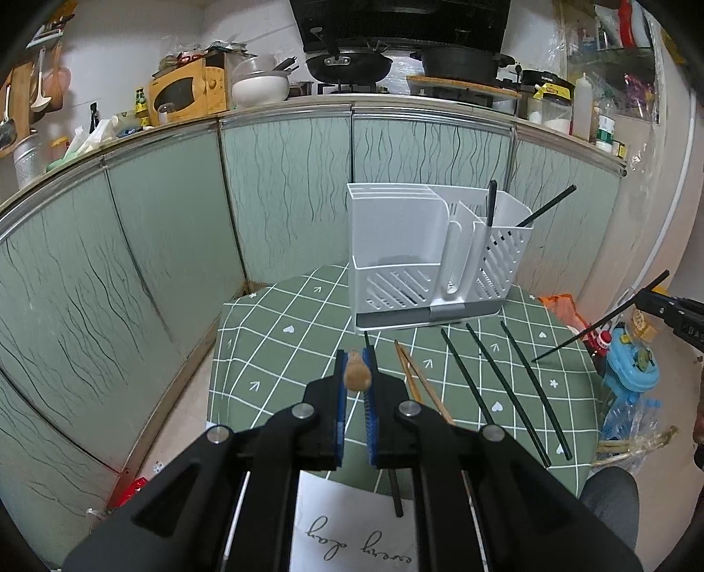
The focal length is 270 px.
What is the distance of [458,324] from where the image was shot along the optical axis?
38.6 centimetres

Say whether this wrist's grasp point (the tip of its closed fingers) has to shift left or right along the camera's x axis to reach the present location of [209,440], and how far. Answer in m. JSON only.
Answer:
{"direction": "left", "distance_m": 0.038}

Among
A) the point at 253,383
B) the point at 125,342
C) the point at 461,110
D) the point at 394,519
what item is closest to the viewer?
the point at 394,519

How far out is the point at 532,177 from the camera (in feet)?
1.941

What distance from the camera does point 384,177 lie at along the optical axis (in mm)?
725

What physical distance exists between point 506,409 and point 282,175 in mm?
833

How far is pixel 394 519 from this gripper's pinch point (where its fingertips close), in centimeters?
18.8

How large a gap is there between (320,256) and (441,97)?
76.8cm

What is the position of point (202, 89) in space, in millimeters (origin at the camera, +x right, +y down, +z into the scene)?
(-611, -832, 736)

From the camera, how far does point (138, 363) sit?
1.793 ft

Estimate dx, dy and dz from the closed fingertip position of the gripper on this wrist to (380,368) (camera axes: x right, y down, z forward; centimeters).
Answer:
(3.6, 5.9, 19.7)

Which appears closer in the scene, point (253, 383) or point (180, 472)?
point (180, 472)

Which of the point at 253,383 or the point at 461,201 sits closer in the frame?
the point at 253,383

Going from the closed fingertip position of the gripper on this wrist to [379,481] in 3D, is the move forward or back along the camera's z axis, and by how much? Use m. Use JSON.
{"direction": "forward", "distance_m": 0.088}

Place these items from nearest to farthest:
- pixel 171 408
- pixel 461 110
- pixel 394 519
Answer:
pixel 394 519 < pixel 461 110 < pixel 171 408

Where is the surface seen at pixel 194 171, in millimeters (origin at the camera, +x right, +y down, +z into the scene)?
(-485, -373, 664)

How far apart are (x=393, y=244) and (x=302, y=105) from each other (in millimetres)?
603

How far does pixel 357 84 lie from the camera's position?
0.807 metres

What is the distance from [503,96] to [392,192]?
807 millimetres

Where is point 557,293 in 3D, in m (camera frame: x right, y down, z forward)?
(0.751, 0.000, 0.784)

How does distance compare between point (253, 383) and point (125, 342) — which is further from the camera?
point (125, 342)

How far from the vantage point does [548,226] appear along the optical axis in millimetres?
661

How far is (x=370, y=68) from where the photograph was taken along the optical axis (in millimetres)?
701

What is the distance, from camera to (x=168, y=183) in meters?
0.576

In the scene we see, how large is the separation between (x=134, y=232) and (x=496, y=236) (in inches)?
29.56

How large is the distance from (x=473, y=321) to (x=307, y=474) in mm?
315

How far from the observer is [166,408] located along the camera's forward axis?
2.136ft
